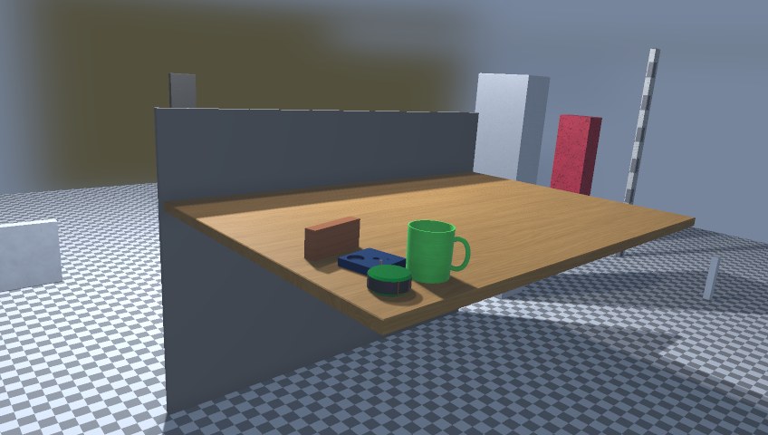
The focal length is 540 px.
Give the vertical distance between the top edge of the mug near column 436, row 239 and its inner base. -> 10.1 cm
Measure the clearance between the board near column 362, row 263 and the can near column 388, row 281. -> 1.3 cm
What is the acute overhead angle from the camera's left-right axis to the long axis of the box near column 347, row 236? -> 55°
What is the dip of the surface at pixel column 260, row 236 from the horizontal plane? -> 0°
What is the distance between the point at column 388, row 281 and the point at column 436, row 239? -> 13.5 cm
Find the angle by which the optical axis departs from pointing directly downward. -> 76°
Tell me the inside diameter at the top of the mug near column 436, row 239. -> 9.0 cm
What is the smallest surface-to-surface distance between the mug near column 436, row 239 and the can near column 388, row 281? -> 2.9 cm
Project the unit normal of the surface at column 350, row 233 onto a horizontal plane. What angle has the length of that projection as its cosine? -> 0°
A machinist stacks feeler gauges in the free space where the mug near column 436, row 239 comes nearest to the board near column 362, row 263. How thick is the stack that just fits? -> 1.6 cm
